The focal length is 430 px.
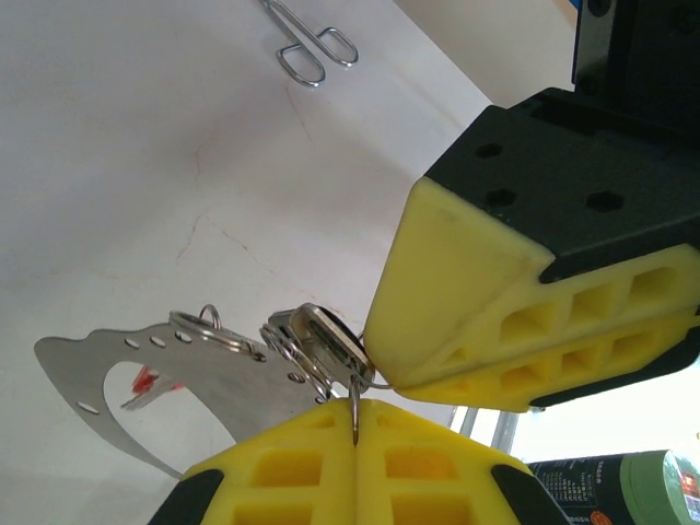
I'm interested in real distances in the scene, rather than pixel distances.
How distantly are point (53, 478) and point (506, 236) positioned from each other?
0.714 ft

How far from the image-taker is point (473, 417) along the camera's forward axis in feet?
1.07

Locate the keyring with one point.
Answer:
[354, 396]

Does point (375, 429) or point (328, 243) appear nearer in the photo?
point (375, 429)

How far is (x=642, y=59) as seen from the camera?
0.294 feet

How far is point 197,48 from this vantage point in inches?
13.48

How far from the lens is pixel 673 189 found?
0.07 meters

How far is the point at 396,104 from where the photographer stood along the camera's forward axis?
1.499 ft

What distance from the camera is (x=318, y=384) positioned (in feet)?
0.34

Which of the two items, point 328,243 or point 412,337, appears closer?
point 412,337

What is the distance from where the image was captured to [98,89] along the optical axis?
0.921 ft

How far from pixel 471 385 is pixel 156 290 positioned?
206 mm

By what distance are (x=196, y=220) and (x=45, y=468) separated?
15.2 centimetres

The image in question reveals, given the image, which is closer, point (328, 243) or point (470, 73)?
point (328, 243)

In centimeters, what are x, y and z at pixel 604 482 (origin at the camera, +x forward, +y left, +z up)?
(25.7, -15.3, -13.3)

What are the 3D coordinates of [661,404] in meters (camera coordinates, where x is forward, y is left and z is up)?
(0.472, -0.344, -0.158)

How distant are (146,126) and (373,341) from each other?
10.51 inches

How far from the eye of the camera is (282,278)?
291 millimetres
